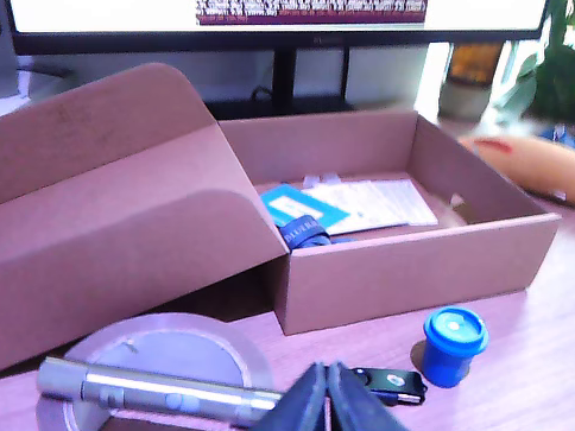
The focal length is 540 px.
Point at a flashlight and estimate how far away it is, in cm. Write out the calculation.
Pixel: (159, 393)
Edge pixels: (156, 412), (161, 374)
Span in the image = √((161 - 156)² + (412 - 374)²) = 38 px
Physical span ≈ 1.6 cm
Distance from the camera = focal length × physical span / span in the image = 540 × 1.6 / 38 = 22.7 cm
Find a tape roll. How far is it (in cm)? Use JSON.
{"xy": [164, 337], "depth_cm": 28.4}
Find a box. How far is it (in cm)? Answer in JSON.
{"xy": [419, 261], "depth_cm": 35.7}
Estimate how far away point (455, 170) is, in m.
0.492
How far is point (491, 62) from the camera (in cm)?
67.4
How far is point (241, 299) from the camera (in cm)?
38.4
